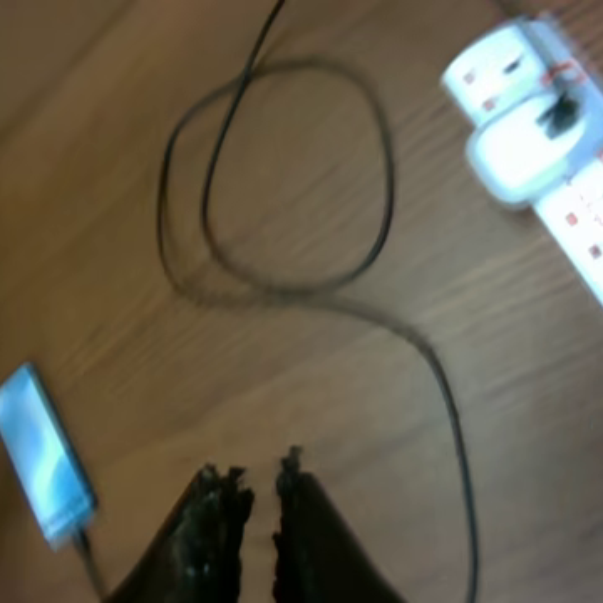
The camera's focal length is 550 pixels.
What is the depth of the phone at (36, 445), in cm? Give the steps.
Actual size ≈ 16.3 cm
Edge pixels: (6, 381), (76, 530)
Size in the image = √((76 - 6)² + (530 - 381)²) = 165 px
Depth = focal length × actual size / size in the image = 550 × 16.3 / 165 = 54.3 cm
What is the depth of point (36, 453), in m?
0.53
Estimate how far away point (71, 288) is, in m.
0.52
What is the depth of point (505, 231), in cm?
34.9
